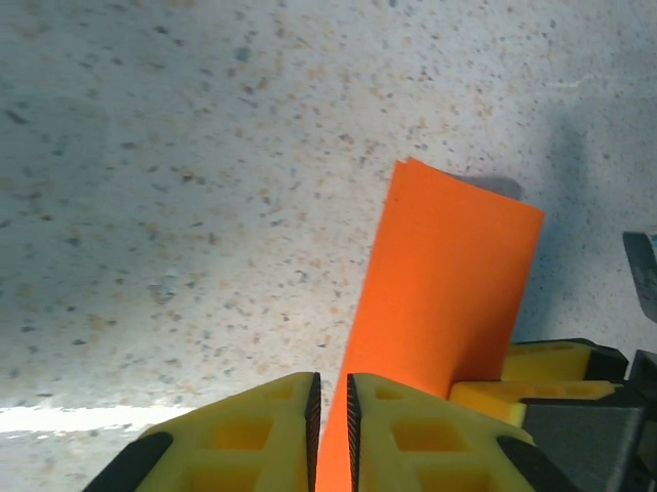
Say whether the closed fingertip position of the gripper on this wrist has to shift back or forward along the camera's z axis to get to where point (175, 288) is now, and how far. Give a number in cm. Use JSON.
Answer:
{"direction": "forward", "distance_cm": 2.3}

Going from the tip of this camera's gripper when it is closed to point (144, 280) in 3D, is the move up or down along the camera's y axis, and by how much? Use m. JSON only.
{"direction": "up", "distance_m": 0.025}

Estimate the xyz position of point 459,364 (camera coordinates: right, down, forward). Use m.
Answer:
(0.060, 0.055, 0.183)

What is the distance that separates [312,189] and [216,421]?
8.4cm

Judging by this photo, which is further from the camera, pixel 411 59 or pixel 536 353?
pixel 536 353

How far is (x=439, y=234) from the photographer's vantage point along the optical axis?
0.174 meters

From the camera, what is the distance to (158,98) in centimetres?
10.4

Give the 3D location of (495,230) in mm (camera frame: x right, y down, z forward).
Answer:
(77, -7, 183)

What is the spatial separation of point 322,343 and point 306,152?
7.1 centimetres

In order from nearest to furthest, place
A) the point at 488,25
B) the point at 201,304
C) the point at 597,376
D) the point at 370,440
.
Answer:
the point at 370,440
the point at 201,304
the point at 488,25
the point at 597,376

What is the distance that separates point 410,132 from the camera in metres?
0.157

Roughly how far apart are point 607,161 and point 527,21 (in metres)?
0.130

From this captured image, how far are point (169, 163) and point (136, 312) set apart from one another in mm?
42

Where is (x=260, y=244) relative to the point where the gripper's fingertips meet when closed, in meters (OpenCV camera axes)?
(-0.023, -0.035, 0.036)

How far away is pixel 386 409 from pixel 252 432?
0.025 metres

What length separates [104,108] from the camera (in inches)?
3.84

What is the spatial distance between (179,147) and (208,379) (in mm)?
72

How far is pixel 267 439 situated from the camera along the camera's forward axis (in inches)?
2.51

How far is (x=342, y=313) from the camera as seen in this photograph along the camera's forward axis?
6.08 inches

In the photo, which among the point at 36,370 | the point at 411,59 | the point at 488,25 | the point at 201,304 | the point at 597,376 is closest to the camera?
the point at 36,370

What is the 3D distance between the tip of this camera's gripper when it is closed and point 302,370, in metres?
0.057

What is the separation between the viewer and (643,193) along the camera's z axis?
12.26 inches

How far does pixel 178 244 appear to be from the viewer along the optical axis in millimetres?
114

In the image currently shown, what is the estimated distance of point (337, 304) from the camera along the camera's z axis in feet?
0.499

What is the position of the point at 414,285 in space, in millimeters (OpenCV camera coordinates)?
(37, 17, 171)

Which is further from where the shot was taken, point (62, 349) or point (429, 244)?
point (429, 244)

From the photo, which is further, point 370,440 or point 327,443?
point 327,443
